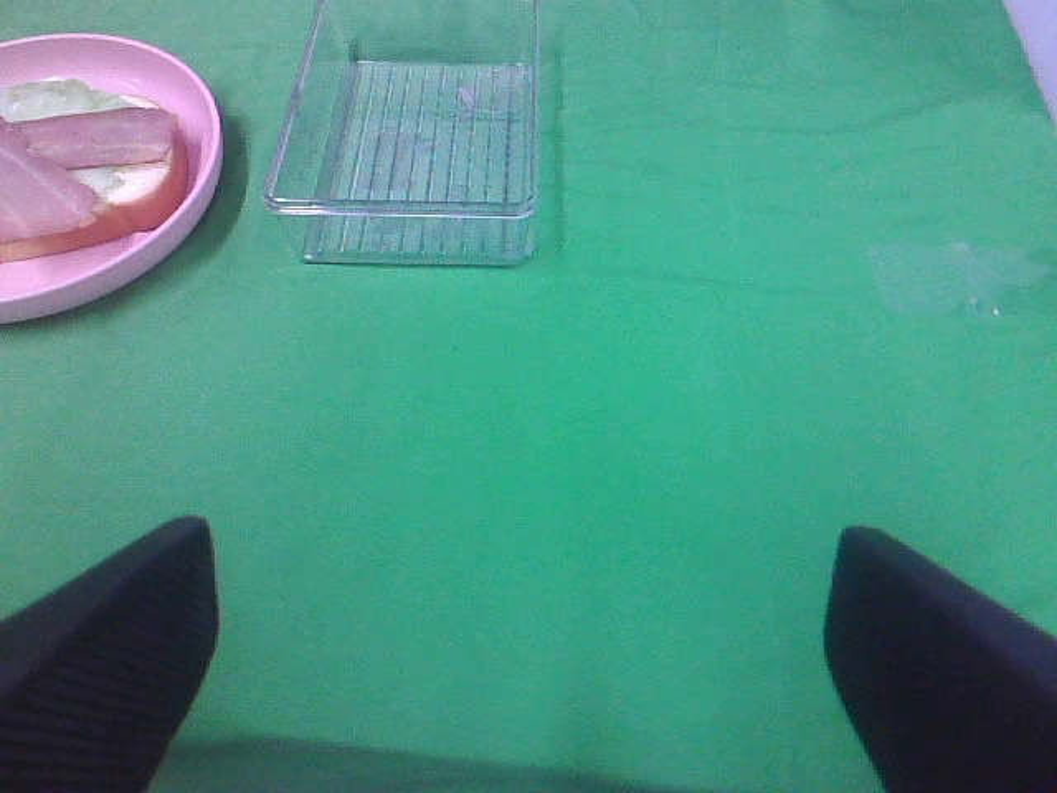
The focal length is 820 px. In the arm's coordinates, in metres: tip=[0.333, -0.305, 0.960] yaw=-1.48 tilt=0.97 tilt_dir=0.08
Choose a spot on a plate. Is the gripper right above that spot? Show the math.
Plate: pixel (45, 284)
Spot straight below the gripper: (500, 792)
Gap right in the picture ≈ -0.229 m
Gap up in the picture ≈ 0.228 m
Picture right, in the arm's axes = (cos(yaw), sin(yaw)) = (cos(-1.48), sin(-1.48)) = (0.091, -0.996)
Picture up, in the arm's axes = (-sin(yaw), cos(yaw)) = (0.996, 0.091)
Move = gap right × picture right + gap up × picture up = -0.229 × (0.091, -0.996) + 0.228 × (0.996, 0.091) = (0.206, 0.249) m
New position = tip + move = (0.333, -0.305) + (0.206, 0.249) = (0.539, -0.056) m
Distance to move = √(0.206² + 0.249²) = 0.323 m
Lined up (within 0.02 m)? 0.323 ≥ 0.02, so no
